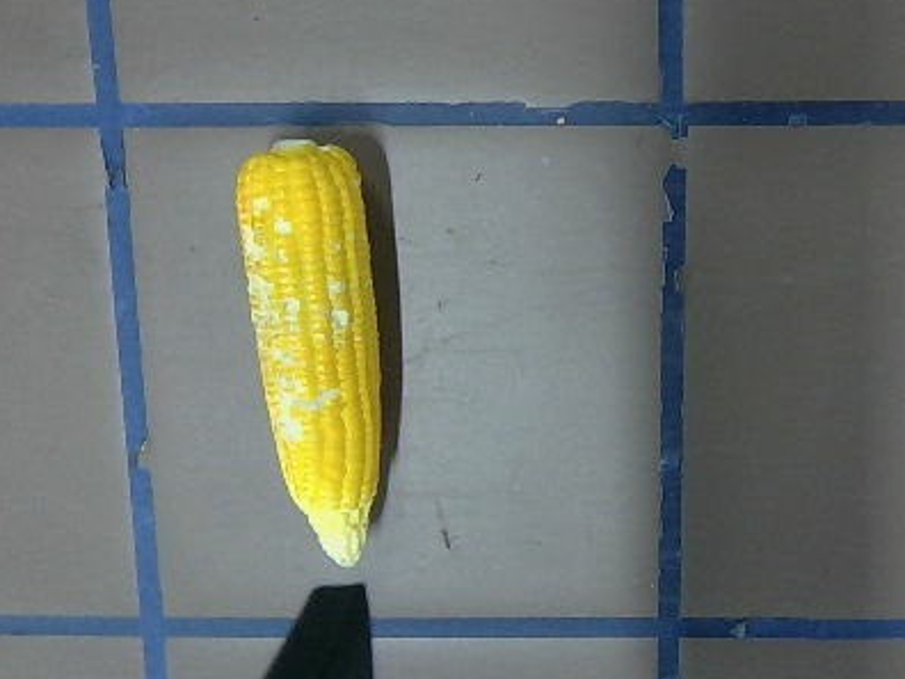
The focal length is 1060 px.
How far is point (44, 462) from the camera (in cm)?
48.8
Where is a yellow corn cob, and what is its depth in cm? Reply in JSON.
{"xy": [300, 193], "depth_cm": 42.9}
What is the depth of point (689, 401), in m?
0.48
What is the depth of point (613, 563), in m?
0.49
